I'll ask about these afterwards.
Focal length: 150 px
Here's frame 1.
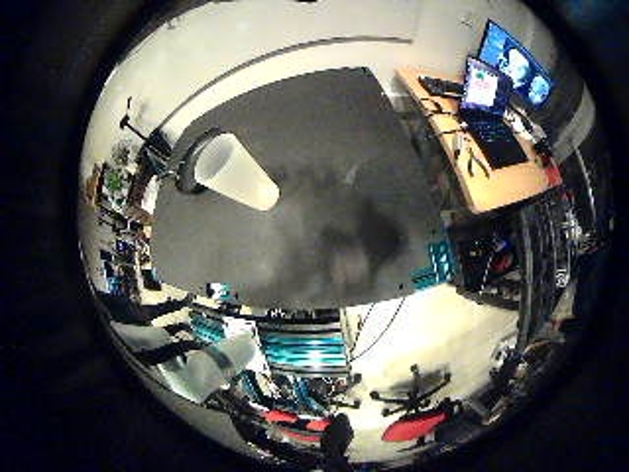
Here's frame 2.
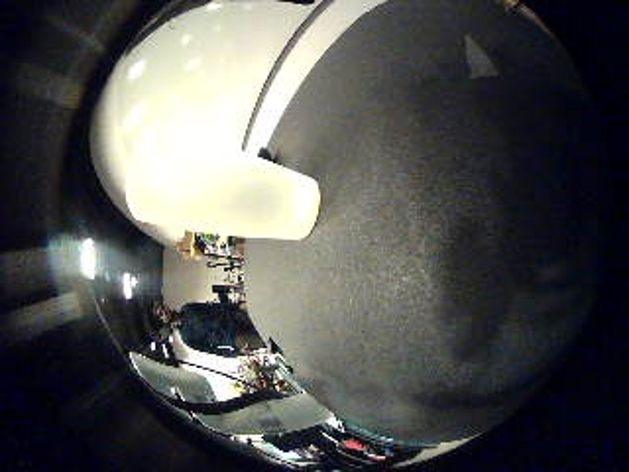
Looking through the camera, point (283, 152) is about 379 mm away.
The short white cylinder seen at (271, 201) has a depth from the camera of 116 mm.
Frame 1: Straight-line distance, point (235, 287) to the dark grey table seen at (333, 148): 429 mm.
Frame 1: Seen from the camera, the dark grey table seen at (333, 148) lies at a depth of 385 mm.
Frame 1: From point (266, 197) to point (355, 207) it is 191 mm.
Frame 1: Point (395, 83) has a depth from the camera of 707 mm.
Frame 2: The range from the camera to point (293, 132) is 349 mm.
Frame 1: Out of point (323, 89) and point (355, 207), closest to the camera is point (355, 207).
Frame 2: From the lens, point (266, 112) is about 659 mm away.
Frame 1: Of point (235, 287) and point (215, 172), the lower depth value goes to point (215, 172).
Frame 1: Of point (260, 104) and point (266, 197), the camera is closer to point (266, 197).
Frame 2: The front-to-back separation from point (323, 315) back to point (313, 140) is 111 mm.
